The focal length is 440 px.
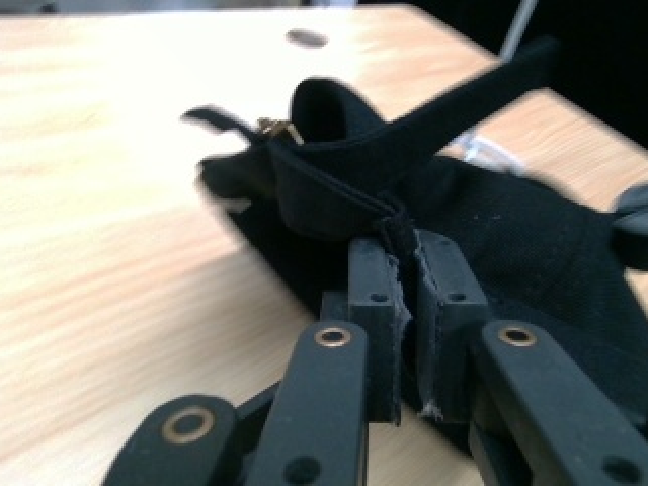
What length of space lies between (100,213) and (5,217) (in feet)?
0.16

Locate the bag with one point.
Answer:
(535, 244)

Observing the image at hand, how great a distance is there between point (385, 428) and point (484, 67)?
501 mm

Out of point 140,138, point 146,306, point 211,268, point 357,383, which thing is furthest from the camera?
point 140,138

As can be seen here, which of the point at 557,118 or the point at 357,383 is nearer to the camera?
the point at 357,383

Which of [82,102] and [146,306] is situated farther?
[82,102]

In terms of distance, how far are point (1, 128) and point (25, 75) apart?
0.07 meters

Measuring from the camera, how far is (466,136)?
0.42 meters

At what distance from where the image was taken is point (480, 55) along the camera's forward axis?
1.918 feet

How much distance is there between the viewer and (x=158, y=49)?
435 millimetres

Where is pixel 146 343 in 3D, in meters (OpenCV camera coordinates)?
(-0.087, 0.050, 0.224)

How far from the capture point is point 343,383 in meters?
0.06

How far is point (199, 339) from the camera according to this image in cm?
23.0

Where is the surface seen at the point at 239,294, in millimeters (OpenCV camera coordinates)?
(-47, 29, 252)

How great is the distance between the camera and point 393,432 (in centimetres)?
20.9

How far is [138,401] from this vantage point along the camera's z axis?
0.20 m

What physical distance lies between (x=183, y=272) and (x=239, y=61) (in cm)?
27.5

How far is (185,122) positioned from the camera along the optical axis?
35.8cm
